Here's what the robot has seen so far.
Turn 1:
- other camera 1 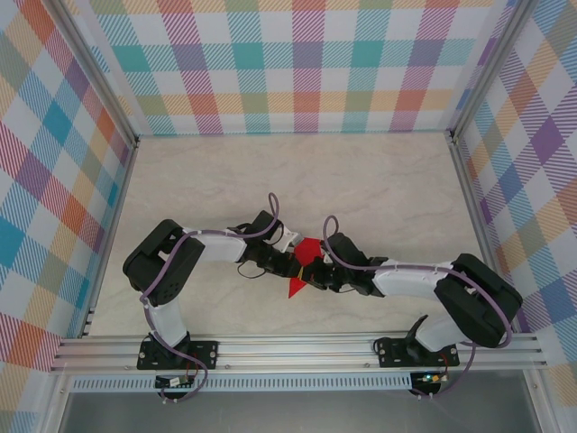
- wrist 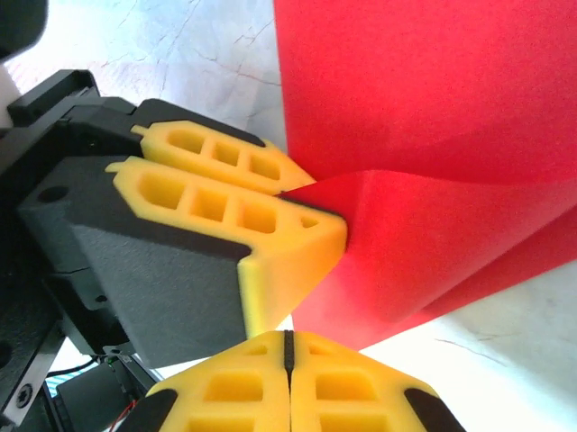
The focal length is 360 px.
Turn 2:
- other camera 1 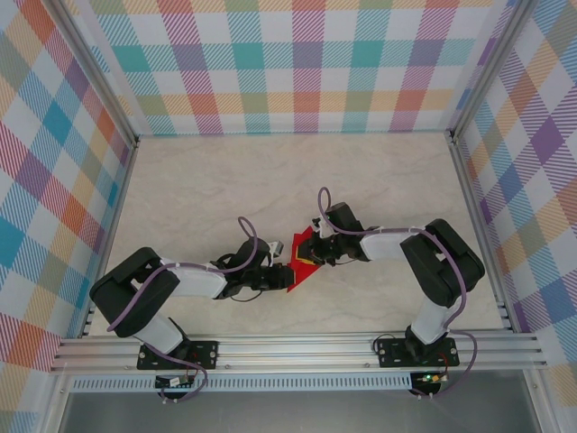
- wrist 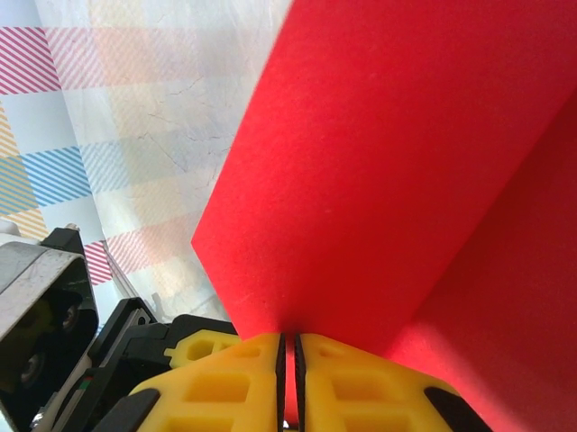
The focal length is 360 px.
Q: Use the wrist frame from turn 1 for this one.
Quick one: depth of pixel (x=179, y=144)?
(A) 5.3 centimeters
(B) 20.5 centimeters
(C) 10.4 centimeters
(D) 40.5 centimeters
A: (C)
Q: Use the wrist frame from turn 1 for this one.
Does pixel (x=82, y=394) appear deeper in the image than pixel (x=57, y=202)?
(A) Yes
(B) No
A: (A)
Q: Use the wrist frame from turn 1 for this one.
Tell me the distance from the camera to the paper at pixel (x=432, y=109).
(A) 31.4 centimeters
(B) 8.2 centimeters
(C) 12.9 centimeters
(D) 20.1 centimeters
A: (B)
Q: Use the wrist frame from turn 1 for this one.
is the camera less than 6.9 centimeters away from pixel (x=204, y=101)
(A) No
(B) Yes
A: (A)
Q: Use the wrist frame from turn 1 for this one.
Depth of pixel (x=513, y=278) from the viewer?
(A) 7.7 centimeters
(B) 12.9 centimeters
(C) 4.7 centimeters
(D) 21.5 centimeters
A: (A)
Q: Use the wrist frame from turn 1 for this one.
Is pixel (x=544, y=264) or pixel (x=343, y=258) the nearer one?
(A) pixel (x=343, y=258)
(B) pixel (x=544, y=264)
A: (B)
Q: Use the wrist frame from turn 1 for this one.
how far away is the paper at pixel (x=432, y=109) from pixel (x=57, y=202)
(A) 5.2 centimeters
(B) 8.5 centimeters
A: (B)
